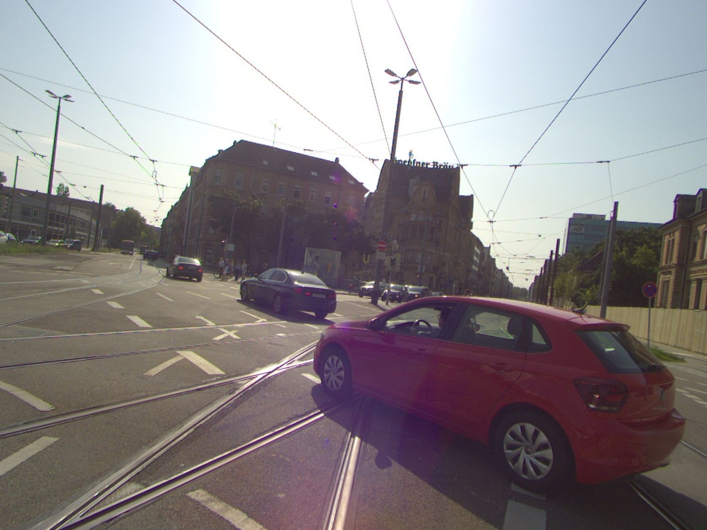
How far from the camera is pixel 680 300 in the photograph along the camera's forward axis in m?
44.8

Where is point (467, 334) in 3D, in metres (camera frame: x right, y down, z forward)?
(1.17, 0.70, 4.74)

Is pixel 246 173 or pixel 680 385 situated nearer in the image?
pixel 680 385

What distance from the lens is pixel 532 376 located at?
12.0ft

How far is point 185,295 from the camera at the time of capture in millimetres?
16279

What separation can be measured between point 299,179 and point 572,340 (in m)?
68.9

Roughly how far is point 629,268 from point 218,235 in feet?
180

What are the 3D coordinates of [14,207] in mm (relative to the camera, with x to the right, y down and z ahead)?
(-52259, -8579, 67335)

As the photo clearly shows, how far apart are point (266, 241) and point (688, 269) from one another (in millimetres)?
50838

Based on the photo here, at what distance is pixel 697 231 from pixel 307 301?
145ft

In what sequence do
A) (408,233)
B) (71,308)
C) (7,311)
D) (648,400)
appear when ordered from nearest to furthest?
(648,400) → (7,311) → (71,308) → (408,233)

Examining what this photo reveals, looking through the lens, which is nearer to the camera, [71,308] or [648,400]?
[648,400]

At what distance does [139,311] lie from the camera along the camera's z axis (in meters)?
10.5

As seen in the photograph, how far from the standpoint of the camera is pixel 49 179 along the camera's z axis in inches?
1620

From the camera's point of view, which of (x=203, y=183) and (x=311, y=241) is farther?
(x=203, y=183)

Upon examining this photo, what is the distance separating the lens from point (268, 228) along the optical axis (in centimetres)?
6842

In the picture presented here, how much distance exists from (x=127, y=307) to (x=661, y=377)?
1092 cm

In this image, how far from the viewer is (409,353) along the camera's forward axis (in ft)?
15.4

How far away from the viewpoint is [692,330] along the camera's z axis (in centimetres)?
2429

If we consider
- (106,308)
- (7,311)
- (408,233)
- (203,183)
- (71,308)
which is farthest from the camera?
(408,233)

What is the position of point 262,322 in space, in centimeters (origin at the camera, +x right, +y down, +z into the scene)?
(-249, 150, 1216)

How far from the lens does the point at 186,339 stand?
26.2ft

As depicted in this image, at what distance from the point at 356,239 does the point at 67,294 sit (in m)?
56.3
